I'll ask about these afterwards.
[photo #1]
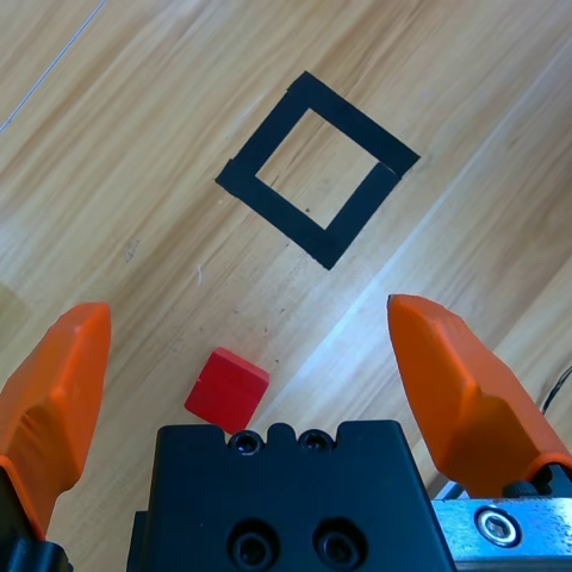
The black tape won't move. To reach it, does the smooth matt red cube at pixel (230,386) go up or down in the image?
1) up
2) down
1
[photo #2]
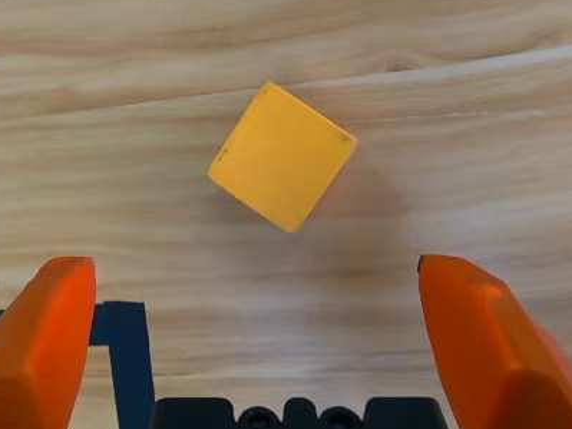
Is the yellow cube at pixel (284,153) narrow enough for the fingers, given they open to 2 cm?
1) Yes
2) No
2
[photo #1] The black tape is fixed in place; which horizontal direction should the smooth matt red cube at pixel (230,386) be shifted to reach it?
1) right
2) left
1
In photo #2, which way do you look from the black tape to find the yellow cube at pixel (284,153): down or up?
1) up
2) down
1
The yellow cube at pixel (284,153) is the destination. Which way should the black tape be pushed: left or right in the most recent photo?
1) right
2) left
1
